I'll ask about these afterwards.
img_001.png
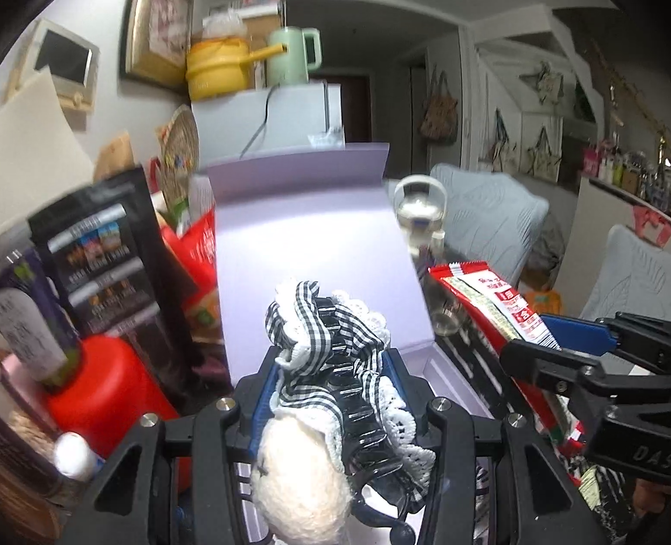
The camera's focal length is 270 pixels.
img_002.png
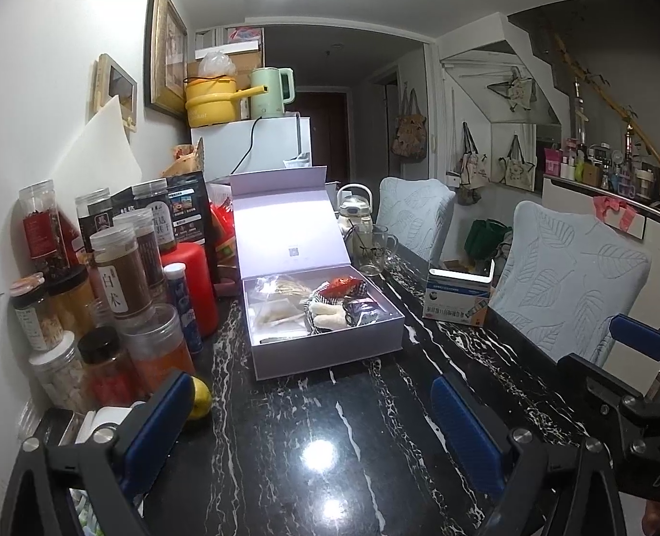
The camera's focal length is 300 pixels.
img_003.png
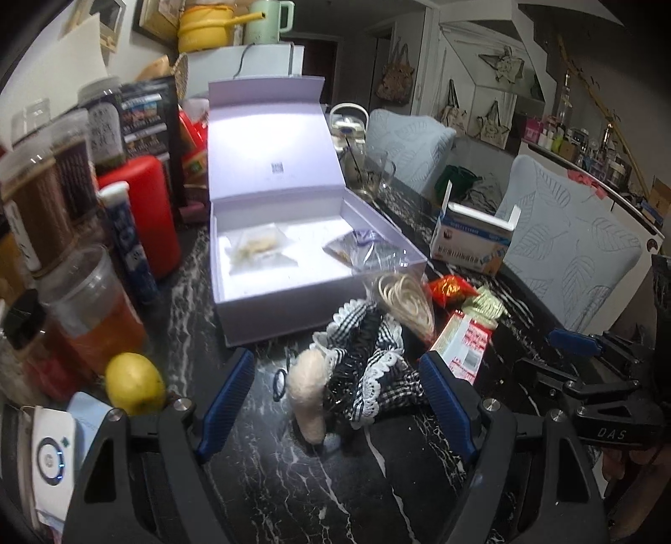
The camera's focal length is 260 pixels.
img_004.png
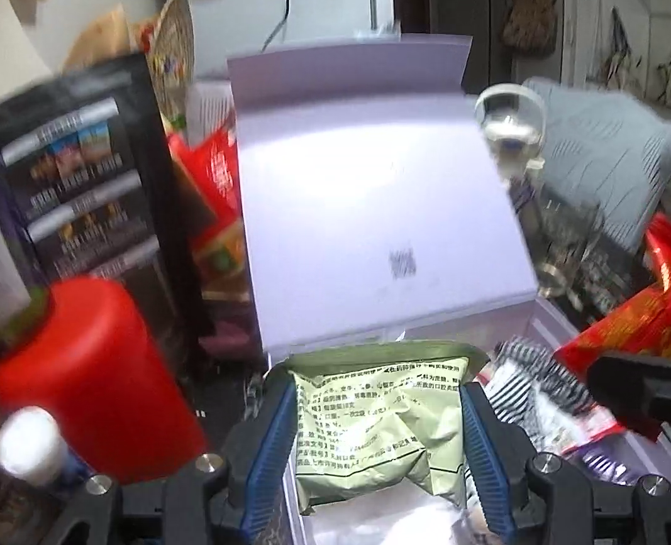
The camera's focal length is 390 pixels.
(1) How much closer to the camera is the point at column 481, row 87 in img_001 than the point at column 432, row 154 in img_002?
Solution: 70 cm
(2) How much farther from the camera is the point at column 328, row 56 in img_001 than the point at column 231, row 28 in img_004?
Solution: 164 cm
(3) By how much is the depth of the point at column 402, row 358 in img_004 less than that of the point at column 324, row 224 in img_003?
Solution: 30 cm
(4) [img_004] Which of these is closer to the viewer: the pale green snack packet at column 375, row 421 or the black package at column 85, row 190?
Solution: The pale green snack packet
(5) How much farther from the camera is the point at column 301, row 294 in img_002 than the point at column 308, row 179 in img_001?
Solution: 19 cm
